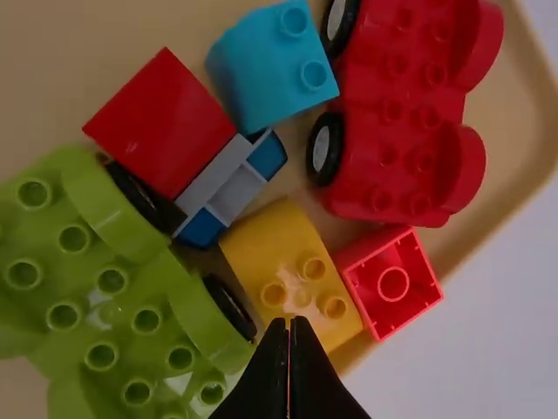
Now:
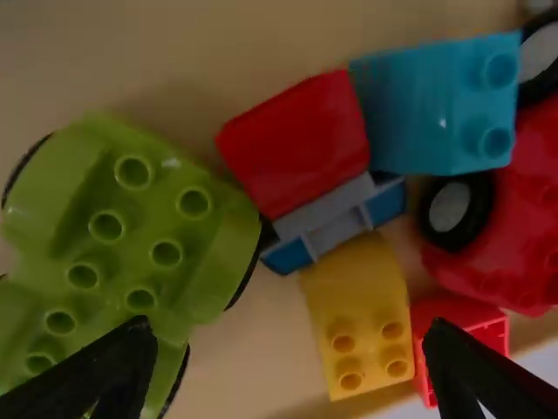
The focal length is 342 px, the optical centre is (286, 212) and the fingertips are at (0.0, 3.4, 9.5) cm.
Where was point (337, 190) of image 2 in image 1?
[219, 155]
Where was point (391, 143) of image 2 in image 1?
[247, 106]
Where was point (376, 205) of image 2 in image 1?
[258, 159]
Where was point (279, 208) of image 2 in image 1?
[175, 187]
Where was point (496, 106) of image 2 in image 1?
[305, 48]
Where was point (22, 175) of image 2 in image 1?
out of view
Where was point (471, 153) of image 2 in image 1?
[302, 91]
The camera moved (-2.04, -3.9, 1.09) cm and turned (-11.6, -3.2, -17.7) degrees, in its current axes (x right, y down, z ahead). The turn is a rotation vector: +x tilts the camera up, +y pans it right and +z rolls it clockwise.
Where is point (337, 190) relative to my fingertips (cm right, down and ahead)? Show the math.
In image 1: (219, 155)
Lens distortion: small
With the camera's turn undone = (219, 155) rotated by (11.6, 3.2, 17.7) degrees = (267, 66)
Disparity in y = 66 - 190 = -124 px
Pixels from centre = 66 - 212 = -146 px
Depth = (focal length * move down - pixels from centre * move ahead) / disparity = (342 * (-3.9) - (-146) * 1.09) / (-124) = (-1333.8 - (-159.14)) / (-124) = -1174.66 / (-124) = 9.5 cm
Right of the camera = (x - centre x) * depth / focal length = (337 - 286) * 9.5 / 342 = 1.4 cm
Down from the camera = (y - centre y) * depth / focal length = (190 - 212) * 9.5 / 342 = -0.6 cm
Offset = (right, down, depth) - fingertips = (1.4, -0.6, 9.5) - (0.0, 3.4, 9.5) = (1.4, -4.0, 0.0) cm
Between the fingers? no
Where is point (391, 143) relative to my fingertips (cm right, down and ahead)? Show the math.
In image 1: (247, 106)
Lens distortion: small
With the camera's turn undone = (247, 106) rotated by (11.6, 3.2, 17.7) degrees = (312, 21)
Disparity in y = 21 - 143 = -122 px
Pixels from centre = 21 - 212 = -191 px
Depth = (focal length * move down - pixels from centre * move ahead) / disparity = (342 * (-3.9) - (-191) * 1.09) / (-122) = (-1333.8 - (-208.19)) / (-122) = -1125.61 / (-122) = 9.2 cm
Right of the camera = (x - centre x) * depth / focal length = (391 - 286) * 9.2 / 342 = 2.8 cm
Down from the camera = (y - centre y) * depth / focal length = (143 - 212) * 9.2 / 342 = -1.9 cm
Offset = (right, down, depth) - fingertips = (2.8, -1.9, 9.2) - (0.0, 3.4, 9.5) = (2.8, -5.3, -0.3) cm
Between the fingers? no
